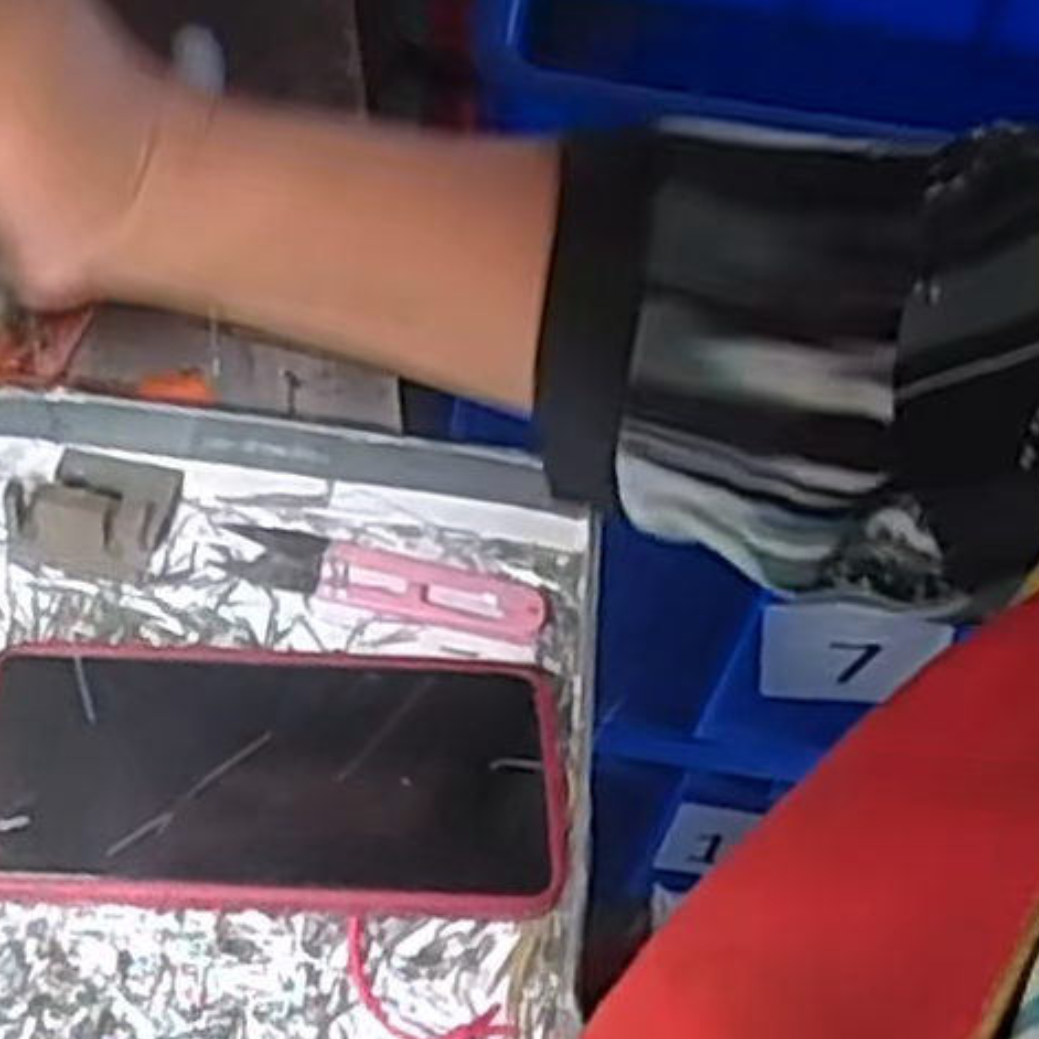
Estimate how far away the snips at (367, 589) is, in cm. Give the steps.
Opposite edges: (229, 555), (551, 617)
Real size ≈ 10.2 cm
Size in pixels = sqrt((551 - 229)^2 + (617 - 555)^2) = 328 px
Focal length ≈ 1600 px
Distance from the camera = focal length * real size / size in pixels = 1600 * 10.2 / 328 = 49.8 cm
